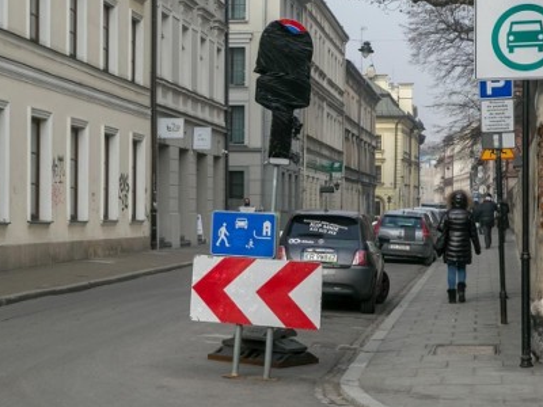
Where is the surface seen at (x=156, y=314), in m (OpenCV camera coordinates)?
(-1.66, 1.60, 15.28)

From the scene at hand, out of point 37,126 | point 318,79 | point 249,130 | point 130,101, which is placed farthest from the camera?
point 318,79

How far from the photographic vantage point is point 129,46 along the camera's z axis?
31042mm

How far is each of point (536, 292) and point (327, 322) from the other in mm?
5131

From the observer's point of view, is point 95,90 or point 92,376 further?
point 95,90

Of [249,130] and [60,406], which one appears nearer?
[60,406]

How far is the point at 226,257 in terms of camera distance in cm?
984

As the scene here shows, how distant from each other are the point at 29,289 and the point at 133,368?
28.5 ft

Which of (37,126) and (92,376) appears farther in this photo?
(37,126)

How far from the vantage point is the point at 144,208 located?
3261 cm

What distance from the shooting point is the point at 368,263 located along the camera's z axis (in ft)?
52.9

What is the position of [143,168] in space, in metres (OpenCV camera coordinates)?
(-3.96, -1.07, 32.56)

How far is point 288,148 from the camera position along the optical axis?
36.2 ft

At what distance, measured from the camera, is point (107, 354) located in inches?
432

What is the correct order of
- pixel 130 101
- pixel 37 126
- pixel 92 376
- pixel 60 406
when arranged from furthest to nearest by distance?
1. pixel 130 101
2. pixel 37 126
3. pixel 92 376
4. pixel 60 406

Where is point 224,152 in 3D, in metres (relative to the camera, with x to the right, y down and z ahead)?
(-1.88, -2.04, 42.35)

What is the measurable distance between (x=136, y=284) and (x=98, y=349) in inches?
406

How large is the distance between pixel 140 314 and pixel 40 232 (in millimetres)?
9787

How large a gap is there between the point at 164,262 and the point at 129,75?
653 centimetres

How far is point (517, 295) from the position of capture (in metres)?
18.8

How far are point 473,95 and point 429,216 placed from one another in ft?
34.0

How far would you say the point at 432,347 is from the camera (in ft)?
38.6

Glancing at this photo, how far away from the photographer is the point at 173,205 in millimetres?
35743
